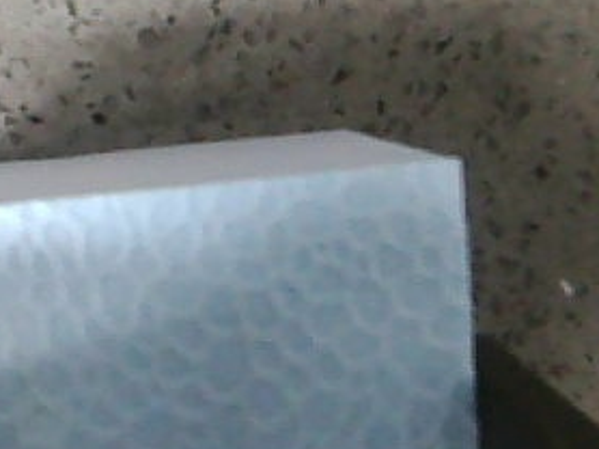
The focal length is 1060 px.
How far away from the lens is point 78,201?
0.100m

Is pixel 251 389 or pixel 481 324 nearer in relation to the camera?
pixel 251 389

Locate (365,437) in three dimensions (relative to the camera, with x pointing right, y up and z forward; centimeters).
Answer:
(0.6, -2.0, 10.6)

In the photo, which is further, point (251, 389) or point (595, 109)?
point (595, 109)

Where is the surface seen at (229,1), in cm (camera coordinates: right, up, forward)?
(-1.1, 3.4, 16.2)

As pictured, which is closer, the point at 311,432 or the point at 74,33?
the point at 311,432

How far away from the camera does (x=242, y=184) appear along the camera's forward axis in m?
0.102

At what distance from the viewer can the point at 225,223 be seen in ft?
0.335

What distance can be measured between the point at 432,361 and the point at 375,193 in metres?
0.017

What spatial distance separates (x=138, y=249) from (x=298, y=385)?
2.0 cm

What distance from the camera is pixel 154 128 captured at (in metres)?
0.163

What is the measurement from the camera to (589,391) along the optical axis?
0.585ft

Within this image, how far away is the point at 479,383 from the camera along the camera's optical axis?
0.353 ft

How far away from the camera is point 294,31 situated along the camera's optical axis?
0.538ft

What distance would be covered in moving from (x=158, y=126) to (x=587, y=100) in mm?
67

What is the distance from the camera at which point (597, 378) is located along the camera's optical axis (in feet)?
0.585

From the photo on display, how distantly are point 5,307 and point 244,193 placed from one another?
0.083 feet

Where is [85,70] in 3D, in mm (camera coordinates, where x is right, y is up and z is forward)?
(-33, 24, 160)

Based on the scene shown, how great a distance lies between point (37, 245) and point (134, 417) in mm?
19

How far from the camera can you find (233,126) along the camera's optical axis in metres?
0.165
